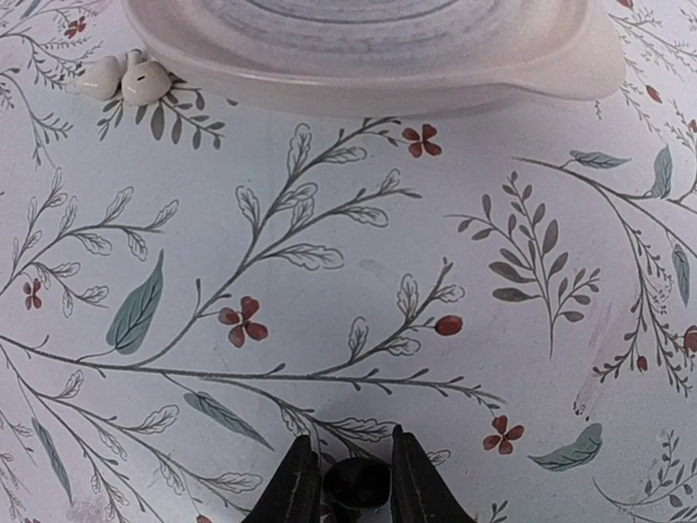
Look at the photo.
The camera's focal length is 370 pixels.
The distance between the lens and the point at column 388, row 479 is 3 in.
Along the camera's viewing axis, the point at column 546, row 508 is 4 in out.
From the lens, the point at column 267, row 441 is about 4 in away.
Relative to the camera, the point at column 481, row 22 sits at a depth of 4 in.
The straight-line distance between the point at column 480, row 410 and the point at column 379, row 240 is 2 in.
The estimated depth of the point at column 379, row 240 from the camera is 4 in.
